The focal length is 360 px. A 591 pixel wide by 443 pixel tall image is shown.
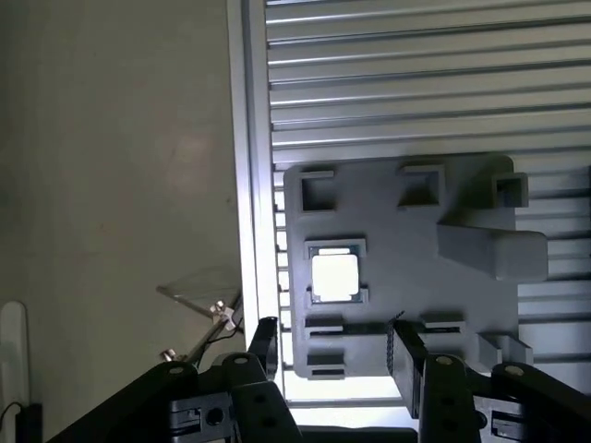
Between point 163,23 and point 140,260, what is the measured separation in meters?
0.81

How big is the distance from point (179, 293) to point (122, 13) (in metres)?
0.98

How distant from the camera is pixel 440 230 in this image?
0.33 metres

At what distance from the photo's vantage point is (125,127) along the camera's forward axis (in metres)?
1.24

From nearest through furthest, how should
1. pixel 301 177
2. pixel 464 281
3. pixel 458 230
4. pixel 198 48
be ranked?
pixel 458 230, pixel 301 177, pixel 464 281, pixel 198 48

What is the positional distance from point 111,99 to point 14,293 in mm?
780

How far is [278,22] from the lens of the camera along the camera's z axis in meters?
0.35

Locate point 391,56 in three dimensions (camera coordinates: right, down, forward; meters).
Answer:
(0.092, -0.160, 0.343)

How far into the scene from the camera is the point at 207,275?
4.013 ft

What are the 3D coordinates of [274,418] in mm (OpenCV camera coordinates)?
(-4, 41, 76)

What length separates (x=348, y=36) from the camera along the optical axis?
0.34 m

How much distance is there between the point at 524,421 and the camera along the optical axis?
93mm

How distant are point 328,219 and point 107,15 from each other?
133.7cm

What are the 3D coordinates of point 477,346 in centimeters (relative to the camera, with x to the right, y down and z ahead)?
(17.2, 11.4, 34.0)

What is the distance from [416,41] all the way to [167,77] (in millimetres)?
1096

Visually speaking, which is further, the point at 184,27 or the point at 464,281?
the point at 184,27

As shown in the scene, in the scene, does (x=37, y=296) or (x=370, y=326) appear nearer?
(x=370, y=326)

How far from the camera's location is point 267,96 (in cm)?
35.2

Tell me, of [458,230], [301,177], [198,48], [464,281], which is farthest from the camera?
[198,48]

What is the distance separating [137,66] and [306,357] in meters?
1.24

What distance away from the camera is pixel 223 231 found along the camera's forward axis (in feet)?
4.00

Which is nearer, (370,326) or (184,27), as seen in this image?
(370,326)

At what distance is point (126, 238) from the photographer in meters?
1.25
